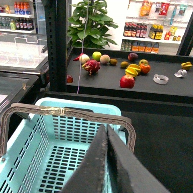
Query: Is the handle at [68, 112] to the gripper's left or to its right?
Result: Left, no doubt.
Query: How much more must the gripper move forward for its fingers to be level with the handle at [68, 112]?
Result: 20.0 cm from the fingertips.
